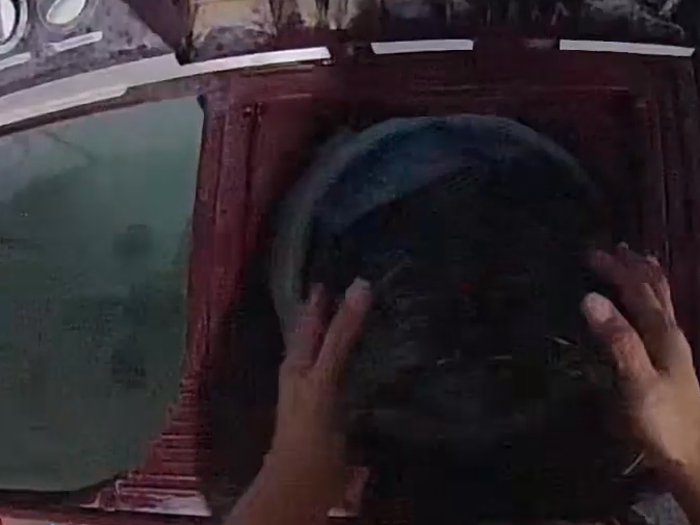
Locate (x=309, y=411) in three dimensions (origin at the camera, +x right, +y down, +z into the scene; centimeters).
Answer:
(-2.4, 8.2, 35.1)

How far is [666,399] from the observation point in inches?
12.35

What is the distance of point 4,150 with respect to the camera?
2.689 ft

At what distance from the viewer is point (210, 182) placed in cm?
53.0

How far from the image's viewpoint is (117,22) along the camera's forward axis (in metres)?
0.490

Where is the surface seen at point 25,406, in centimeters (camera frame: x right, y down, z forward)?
(-40.0, 15.5, 68.8)

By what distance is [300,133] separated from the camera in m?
0.542

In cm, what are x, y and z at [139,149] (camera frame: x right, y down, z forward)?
(-33.0, -18.0, 94.5)

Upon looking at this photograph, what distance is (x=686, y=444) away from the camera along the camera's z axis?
1.006ft

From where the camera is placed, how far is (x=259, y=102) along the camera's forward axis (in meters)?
0.545

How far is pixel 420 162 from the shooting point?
536mm

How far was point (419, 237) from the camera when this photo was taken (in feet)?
1.666
